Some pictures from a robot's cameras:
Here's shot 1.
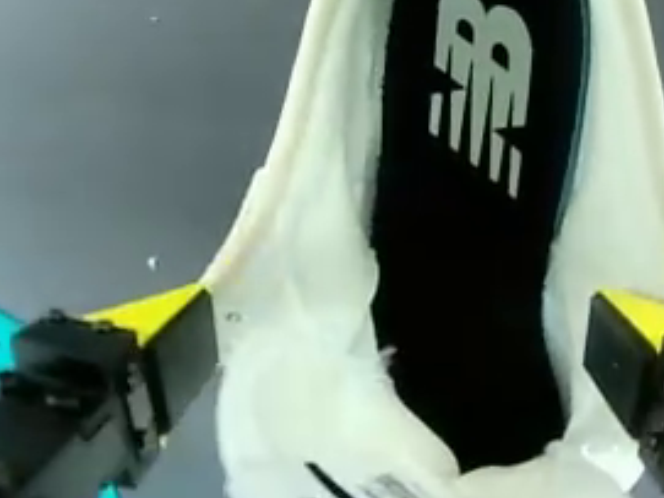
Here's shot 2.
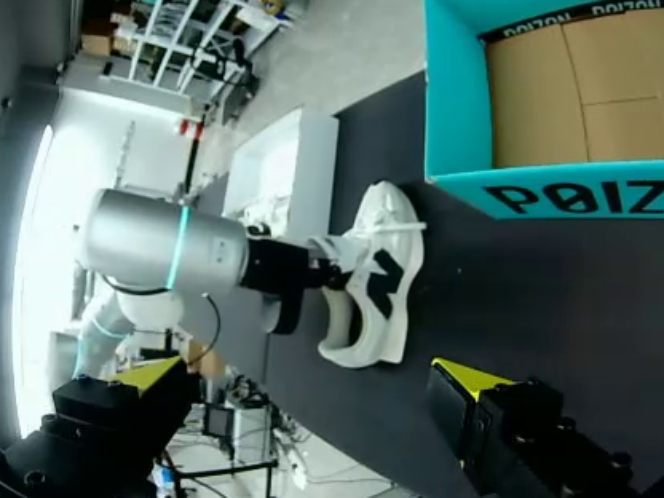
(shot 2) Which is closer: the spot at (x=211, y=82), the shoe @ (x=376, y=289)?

the shoe @ (x=376, y=289)

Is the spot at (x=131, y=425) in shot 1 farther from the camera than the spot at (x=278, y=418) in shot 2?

no

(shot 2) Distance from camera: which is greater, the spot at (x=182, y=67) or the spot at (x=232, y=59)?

the spot at (x=182, y=67)

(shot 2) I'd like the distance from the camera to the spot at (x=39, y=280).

roughly 334.5 cm

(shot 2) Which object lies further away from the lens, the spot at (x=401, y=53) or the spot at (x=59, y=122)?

the spot at (x=59, y=122)

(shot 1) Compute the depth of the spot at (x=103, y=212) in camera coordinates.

roughly 23.0 cm

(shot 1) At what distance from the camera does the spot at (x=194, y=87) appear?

roughly 20.1 cm

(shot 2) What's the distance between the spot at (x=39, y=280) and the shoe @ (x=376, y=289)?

roughly 499.4 cm

